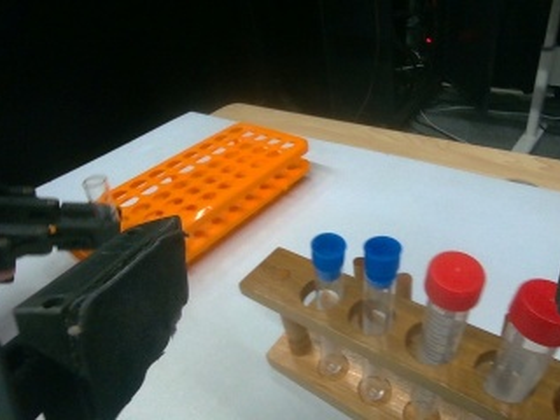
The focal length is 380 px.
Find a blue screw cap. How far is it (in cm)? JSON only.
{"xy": [382, 249], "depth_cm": 16.4}
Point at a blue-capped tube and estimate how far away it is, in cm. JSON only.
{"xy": [328, 244], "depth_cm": 17.5}
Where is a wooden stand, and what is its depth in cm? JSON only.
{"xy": [279, 284], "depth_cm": 20.5}
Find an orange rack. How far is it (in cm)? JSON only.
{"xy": [228, 175], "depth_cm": 38.5}
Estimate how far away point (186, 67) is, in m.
1.405
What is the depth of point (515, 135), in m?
1.714
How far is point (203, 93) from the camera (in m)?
1.504
